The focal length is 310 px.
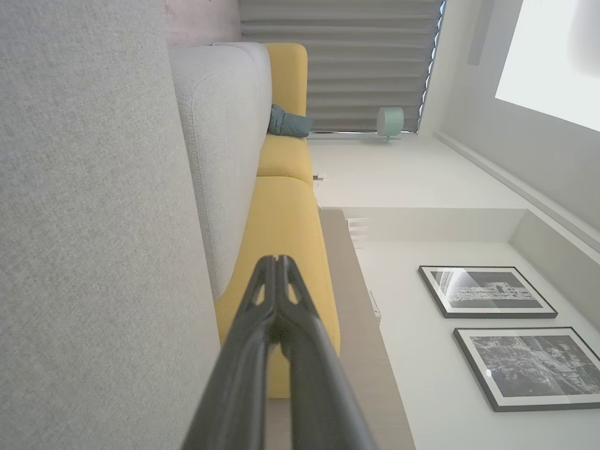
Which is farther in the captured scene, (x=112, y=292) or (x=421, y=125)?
(x=421, y=125)

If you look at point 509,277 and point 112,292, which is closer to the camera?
point 112,292

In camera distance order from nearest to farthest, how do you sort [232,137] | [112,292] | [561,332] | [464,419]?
[112,292], [232,137], [464,419], [561,332]

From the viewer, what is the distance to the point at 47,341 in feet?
0.491

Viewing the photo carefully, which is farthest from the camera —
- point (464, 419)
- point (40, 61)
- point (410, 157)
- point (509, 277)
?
point (410, 157)

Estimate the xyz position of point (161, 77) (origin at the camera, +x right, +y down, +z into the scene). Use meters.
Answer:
(-0.148, -0.159, 0.319)

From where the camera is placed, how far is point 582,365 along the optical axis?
1409 mm

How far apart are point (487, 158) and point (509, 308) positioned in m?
1.819

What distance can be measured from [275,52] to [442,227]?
1933 millimetres

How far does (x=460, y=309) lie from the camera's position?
170.0 cm

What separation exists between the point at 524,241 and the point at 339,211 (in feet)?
4.297

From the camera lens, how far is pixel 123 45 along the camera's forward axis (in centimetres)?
23.3

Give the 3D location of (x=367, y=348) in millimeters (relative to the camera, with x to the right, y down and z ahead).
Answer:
(250, 457, 1131)

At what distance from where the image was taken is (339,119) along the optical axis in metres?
3.769

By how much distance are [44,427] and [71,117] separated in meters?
0.178

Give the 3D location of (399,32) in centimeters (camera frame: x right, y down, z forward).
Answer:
(105.0, -203.8, 335.9)

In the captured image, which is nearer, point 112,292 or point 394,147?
point 112,292

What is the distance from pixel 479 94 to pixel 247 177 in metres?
3.131

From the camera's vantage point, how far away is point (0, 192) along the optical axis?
125 mm

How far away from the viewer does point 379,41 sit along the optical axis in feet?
11.102

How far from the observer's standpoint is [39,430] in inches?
5.63

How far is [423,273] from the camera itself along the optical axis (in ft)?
6.423

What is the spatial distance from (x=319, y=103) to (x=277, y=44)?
111.8 centimetres
